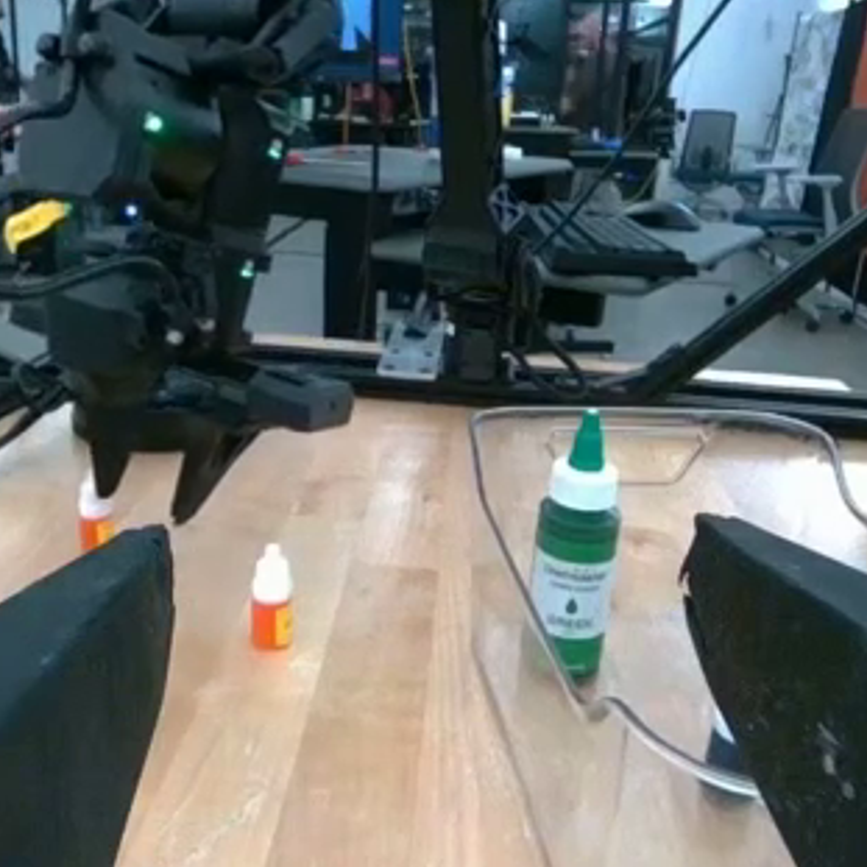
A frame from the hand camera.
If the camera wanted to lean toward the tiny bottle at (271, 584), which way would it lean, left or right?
left
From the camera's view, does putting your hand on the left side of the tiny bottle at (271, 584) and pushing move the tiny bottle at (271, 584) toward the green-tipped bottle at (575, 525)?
yes
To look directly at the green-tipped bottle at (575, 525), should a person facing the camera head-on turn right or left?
left
